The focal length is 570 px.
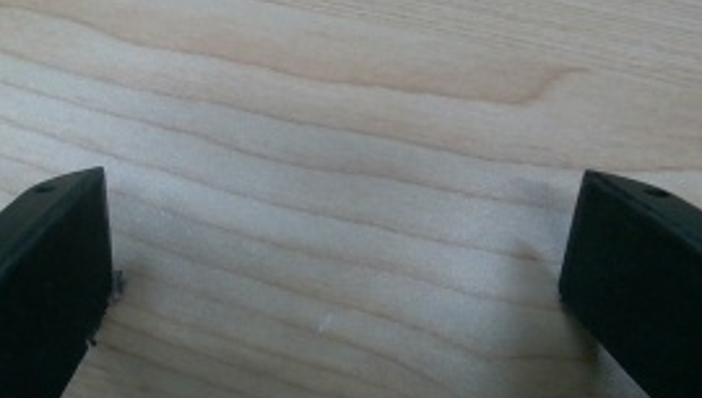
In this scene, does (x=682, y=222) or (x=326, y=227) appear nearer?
(x=682, y=222)

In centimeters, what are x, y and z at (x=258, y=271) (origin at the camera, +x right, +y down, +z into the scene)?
(-1.7, 1.3, 10.3)

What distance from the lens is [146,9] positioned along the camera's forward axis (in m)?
0.127

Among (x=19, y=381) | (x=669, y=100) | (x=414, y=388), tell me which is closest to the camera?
(x=19, y=381)

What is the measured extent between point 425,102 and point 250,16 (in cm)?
4.5

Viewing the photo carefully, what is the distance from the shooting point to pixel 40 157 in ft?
0.354

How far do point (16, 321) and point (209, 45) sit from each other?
80mm

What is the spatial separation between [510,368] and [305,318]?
3.6 centimetres

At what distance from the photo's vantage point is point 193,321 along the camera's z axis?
98 mm

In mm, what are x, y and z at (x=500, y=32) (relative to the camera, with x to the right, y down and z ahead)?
(34, -38, 133)

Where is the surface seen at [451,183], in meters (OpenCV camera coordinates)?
(0.019, -0.003, 0.115)

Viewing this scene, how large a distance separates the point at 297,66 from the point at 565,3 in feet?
0.217

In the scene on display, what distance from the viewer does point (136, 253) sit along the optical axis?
4.01 inches

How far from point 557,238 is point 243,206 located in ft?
0.197

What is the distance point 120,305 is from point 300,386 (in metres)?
0.035

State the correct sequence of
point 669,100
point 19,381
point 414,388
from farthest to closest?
1. point 669,100
2. point 414,388
3. point 19,381

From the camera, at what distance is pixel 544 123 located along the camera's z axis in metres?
0.123

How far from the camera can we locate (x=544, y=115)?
124mm

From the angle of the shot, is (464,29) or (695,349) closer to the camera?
(695,349)

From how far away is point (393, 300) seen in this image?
104 mm

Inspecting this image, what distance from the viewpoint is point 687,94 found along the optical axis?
13.0cm

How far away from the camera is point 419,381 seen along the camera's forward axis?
0.323 ft

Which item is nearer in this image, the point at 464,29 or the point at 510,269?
the point at 510,269
